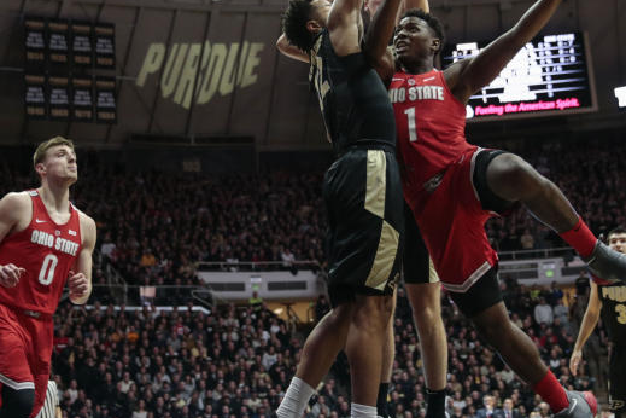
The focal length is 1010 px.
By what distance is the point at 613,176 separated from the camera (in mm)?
30278

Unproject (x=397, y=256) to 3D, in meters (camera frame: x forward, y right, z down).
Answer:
(4.60, 0.38, 0.21)

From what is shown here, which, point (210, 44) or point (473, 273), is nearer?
point (473, 273)

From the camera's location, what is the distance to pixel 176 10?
26822 mm

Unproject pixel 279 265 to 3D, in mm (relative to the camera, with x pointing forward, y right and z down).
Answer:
(28413, -952, 1569)

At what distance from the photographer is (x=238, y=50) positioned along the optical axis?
28225 mm

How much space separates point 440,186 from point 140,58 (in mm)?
23497

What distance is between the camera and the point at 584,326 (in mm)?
8982

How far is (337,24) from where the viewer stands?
15.9 ft

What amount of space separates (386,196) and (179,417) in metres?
15.0

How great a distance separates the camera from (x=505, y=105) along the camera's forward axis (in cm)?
2604

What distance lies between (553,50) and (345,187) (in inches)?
911

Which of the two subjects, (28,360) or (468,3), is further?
(468,3)

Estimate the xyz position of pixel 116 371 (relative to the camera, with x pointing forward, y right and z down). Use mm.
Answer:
(19588, -3810, 3141)

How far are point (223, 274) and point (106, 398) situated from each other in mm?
8955

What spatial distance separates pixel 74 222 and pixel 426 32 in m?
2.57

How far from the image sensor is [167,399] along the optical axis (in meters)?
19.3

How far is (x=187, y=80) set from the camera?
28668 millimetres

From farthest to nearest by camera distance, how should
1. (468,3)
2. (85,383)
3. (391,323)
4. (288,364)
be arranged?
(468,3), (288,364), (85,383), (391,323)

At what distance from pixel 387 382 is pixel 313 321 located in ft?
71.2

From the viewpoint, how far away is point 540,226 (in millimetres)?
29728

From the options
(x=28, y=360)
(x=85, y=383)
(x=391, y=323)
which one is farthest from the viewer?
(x=85, y=383)

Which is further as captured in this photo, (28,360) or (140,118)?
(140,118)
